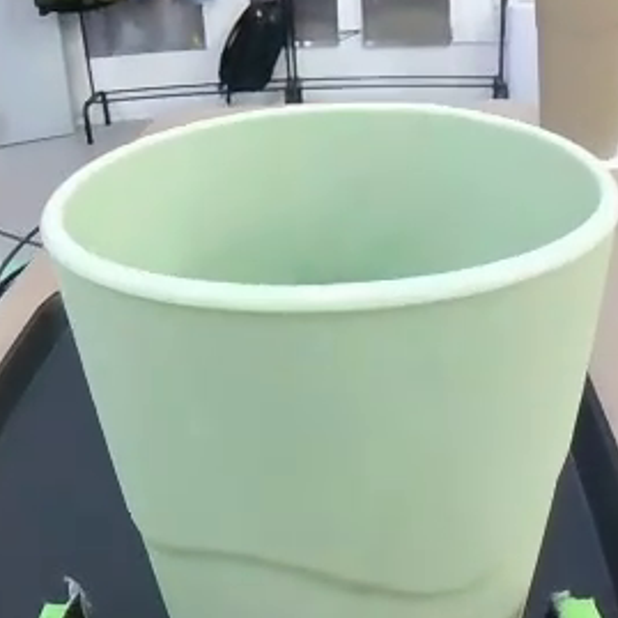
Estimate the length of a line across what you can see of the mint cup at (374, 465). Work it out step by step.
True size ≈ 6.9 cm
Endpoints: (143, 536), (578, 403)
Size in the image = √((578 - 143)² + (536 - 403)²) = 455 px
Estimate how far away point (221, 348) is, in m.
0.095
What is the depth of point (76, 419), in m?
0.354
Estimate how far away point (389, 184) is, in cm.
16.1
